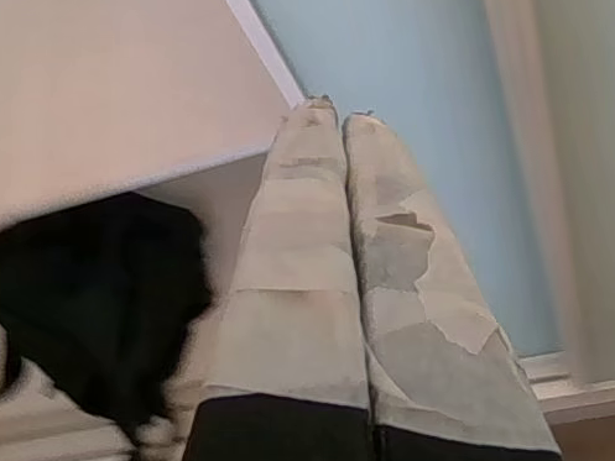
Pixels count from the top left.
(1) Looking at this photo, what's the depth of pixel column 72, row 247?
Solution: ~110.7 cm
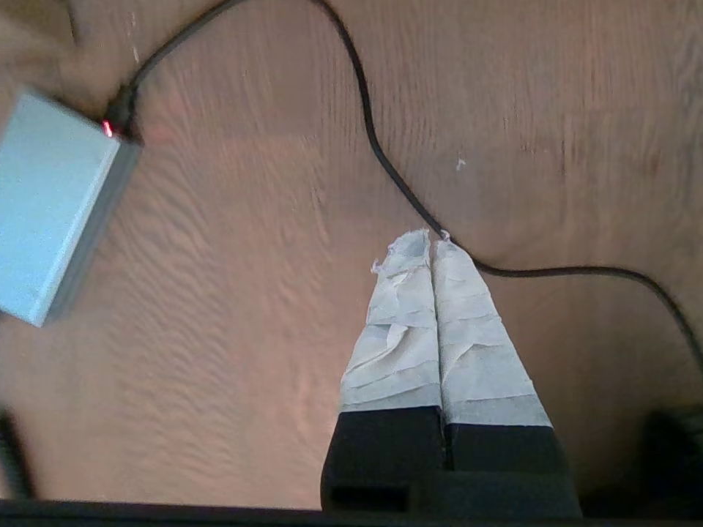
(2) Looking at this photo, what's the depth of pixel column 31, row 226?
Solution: ~50.2 cm
